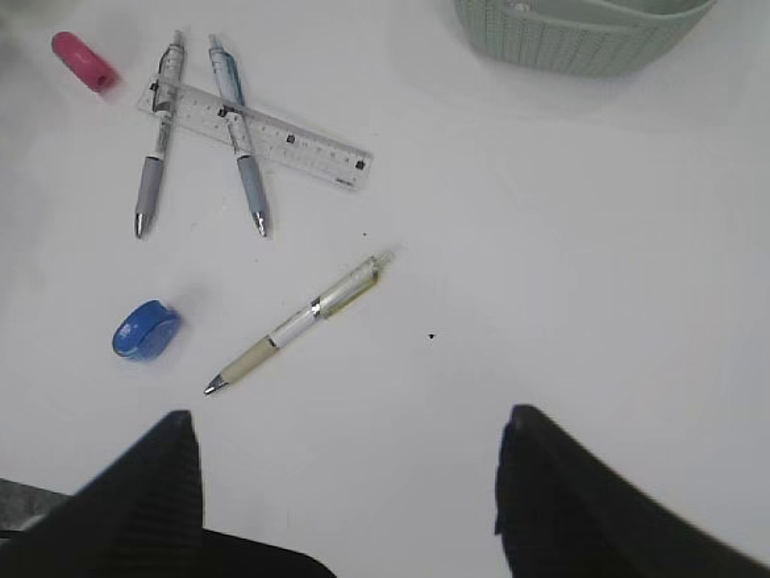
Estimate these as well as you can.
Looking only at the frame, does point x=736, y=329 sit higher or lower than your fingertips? higher
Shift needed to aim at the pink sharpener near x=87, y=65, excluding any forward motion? 0.165 m left; 0.031 m up
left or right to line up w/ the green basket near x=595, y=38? right
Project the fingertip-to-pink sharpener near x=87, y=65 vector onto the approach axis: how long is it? approximately 0.362 m
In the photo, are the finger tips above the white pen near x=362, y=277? nope
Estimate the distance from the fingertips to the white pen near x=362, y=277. approximately 0.295 m
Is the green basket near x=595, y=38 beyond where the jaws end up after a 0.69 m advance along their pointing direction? nope
